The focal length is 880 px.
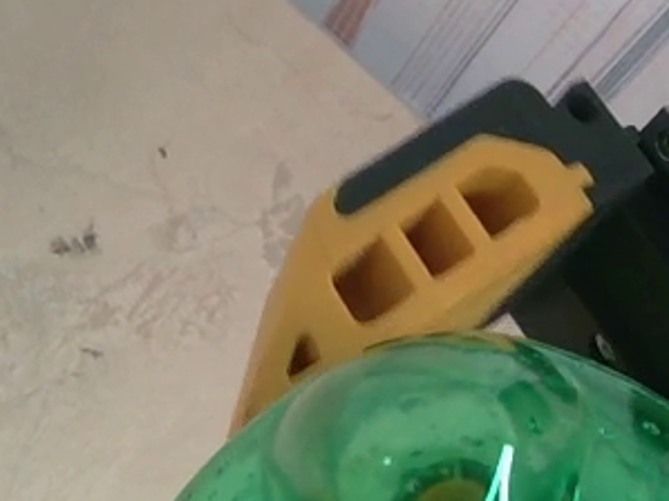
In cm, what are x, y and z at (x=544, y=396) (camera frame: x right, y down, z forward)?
(1.7, 1.2, 6.8)

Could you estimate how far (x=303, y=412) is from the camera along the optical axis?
7.3cm

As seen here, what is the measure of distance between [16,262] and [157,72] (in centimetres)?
19.6

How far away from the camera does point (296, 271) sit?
0.417 ft

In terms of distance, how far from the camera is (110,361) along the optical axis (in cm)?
52.8

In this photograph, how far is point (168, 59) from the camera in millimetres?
676

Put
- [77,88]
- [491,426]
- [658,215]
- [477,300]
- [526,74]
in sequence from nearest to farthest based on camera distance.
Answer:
[491,426], [477,300], [658,215], [77,88], [526,74]

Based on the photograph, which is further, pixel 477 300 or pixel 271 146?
pixel 271 146

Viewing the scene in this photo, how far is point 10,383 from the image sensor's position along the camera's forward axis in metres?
0.498

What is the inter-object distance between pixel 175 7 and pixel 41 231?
24.3cm

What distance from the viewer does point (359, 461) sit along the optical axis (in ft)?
0.212

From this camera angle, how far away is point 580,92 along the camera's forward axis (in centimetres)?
13.8

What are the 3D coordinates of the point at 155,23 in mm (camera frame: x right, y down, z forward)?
(-136, -175, 690)

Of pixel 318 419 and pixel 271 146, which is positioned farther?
pixel 271 146

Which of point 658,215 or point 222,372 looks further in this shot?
point 222,372

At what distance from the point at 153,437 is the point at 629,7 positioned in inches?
18.96

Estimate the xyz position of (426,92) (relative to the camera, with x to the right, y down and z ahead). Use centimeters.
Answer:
(8.9, -15.1, 82.8)

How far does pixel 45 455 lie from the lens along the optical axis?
1.590ft

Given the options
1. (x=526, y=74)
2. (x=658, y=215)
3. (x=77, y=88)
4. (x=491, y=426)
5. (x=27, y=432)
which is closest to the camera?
(x=491, y=426)

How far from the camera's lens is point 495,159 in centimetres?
13.1
